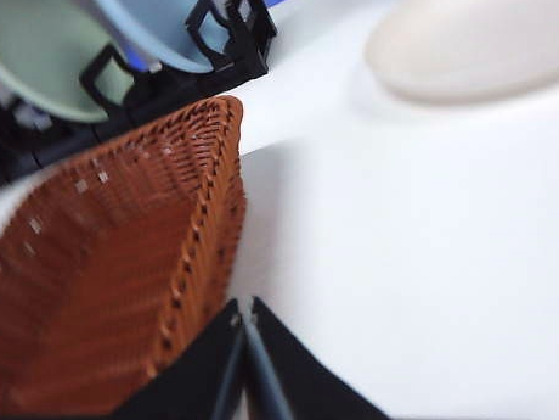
Input: How far ahead of the fingertips is the white plate at x=503, y=18, measured along the gripper's pointing direction? No need to be exact. Tell me briefly.
Output: Roughly 12 inches.
Input: Shift the hand to face the white plate at x=503, y=18: how much over and up or down? No need to be exact. Reply in plain English.
Output: Needs 7 inches right and 2 inches up to point at the white plate at x=503, y=18.
